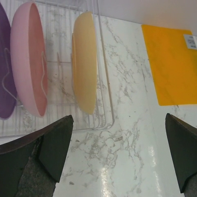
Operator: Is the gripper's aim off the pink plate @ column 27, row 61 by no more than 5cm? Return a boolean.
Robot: false
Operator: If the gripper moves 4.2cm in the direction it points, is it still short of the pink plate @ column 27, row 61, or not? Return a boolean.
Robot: true
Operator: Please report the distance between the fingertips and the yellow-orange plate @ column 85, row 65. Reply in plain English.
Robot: The gap between the jaw tips and the yellow-orange plate @ column 85, row 65 is about 12.4cm.
